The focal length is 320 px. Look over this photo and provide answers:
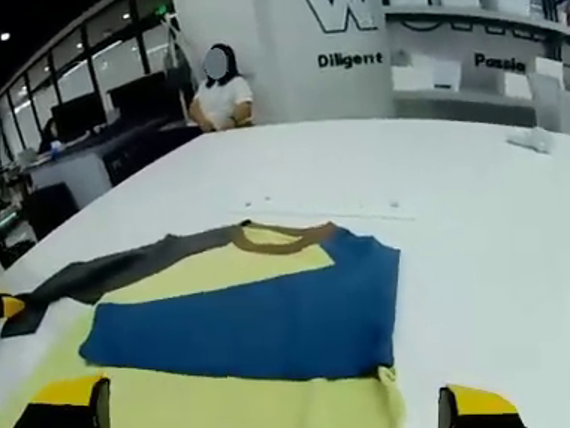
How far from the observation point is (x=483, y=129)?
0.747 metres

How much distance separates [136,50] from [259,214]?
3.819 metres

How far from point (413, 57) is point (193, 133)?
1601 mm

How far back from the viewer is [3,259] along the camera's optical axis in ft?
2.038

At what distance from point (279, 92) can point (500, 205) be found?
2480 millimetres

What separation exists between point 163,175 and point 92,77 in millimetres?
4030

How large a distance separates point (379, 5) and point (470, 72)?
105.0 centimetres

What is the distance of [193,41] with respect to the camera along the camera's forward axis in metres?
2.256

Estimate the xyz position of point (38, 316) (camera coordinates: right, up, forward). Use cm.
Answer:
(-34.4, -13.6, 32.5)

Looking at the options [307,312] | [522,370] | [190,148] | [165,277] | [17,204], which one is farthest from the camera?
[17,204]

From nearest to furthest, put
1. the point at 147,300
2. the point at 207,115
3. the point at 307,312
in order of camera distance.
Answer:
the point at 307,312, the point at 147,300, the point at 207,115

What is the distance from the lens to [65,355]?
0.259 meters

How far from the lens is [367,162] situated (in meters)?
0.612

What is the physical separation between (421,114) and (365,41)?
0.731 m

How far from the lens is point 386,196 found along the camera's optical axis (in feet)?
1.540

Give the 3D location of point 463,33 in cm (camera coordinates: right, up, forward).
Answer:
(141.4, 145.6, 191.8)

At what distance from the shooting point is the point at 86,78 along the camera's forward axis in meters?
3.525

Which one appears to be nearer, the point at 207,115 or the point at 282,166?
the point at 282,166

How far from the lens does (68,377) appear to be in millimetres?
231

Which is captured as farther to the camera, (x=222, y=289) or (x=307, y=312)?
(x=222, y=289)

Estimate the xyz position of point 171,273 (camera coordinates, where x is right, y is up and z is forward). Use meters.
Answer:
(-0.141, -0.072, 0.368)

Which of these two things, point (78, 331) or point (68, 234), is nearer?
point (78, 331)

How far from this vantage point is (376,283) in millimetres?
293
